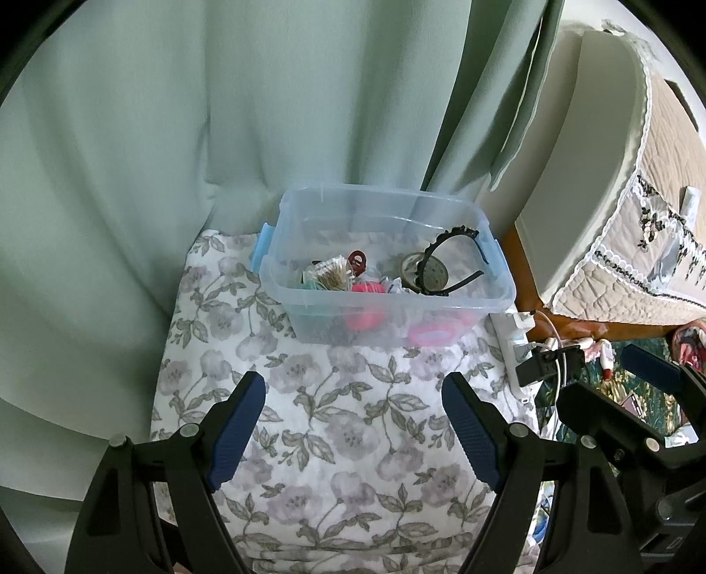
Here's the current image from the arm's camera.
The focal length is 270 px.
I want to know how far the green curtain near (265, 111) is from the camera.
around 11.3 in
I want to know how far the flowery cloth near (353, 423) is from the camera.
around 13.9 in
I want to know how far the black hairband near (422, 268) is from the camera.
around 17.3 in
I want to know how far the red clip near (358, 260) is from the camera.
around 19.5 in
I want to know how far pixel (309, 236) is from the camera.
around 17.2 in
I want to know how far pixel (426, 472) is from the camera.
around 12.4 in
